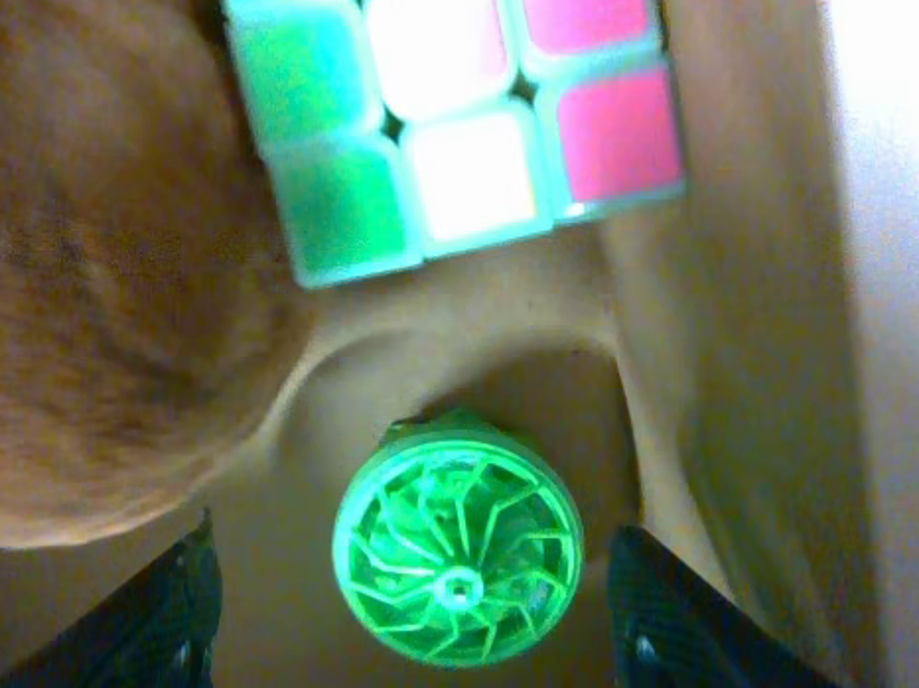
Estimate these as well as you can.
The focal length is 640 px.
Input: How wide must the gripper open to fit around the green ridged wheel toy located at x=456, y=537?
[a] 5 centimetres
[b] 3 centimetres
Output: a
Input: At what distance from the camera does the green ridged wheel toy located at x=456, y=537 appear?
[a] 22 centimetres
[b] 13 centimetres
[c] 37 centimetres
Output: b
